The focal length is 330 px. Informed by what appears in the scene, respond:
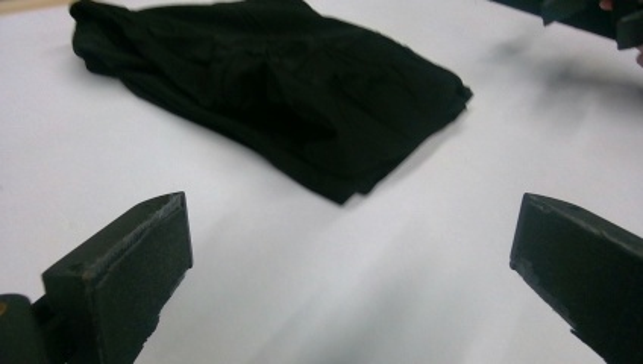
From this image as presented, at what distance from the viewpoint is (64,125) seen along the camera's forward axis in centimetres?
19.9

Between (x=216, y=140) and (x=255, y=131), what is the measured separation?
0.082 ft

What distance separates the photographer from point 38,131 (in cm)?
19.3

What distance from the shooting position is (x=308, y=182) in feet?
0.629

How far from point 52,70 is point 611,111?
466mm

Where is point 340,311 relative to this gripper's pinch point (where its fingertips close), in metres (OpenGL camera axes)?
(-0.001, -0.050, -0.031)

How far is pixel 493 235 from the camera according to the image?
0.181 metres

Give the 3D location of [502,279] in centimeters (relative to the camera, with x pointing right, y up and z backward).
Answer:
(9.0, -4.9, -16.3)

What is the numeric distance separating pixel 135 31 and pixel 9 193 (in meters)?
0.130

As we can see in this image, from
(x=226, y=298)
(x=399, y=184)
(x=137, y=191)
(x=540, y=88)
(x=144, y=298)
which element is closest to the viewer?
(x=144, y=298)

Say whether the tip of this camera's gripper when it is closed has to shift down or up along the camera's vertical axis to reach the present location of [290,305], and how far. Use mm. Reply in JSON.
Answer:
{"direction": "down", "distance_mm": 46}

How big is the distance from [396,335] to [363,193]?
80 mm

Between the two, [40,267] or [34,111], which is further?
[34,111]

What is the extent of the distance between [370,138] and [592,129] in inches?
8.03

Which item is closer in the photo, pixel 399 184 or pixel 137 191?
pixel 137 191

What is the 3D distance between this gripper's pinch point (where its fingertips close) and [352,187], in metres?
0.082

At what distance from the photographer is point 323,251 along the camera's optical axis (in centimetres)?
16.1

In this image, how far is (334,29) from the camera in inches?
12.24

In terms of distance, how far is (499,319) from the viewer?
0.148 m

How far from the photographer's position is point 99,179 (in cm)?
17.3

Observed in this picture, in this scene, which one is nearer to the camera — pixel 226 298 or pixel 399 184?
pixel 226 298

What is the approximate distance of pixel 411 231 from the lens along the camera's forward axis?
7.02 inches

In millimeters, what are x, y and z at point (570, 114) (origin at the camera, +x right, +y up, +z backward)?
(220, 60, -288)

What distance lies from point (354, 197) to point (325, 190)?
0.017 m

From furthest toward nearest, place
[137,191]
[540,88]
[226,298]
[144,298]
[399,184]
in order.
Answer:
[540,88] → [399,184] → [137,191] → [226,298] → [144,298]

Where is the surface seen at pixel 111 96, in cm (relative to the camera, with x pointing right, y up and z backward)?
(-14.4, 5.9, -22.4)

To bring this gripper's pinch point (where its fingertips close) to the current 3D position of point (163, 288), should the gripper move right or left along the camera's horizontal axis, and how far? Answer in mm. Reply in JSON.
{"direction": "left", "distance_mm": 46}
